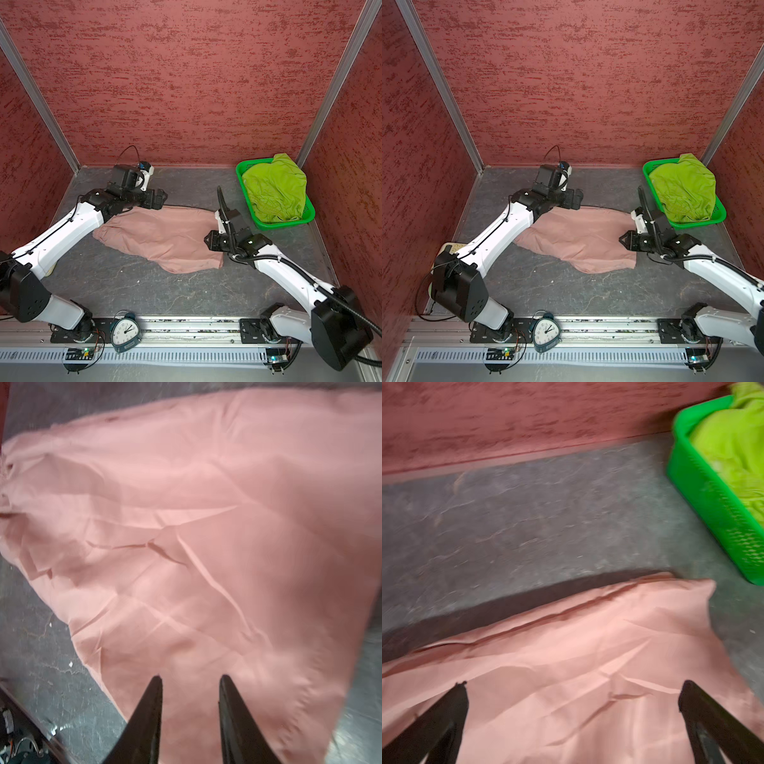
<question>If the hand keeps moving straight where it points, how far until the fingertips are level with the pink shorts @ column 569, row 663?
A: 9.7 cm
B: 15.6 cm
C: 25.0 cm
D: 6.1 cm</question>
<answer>B</answer>
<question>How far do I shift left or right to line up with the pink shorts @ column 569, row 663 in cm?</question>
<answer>left 0.5 cm</answer>
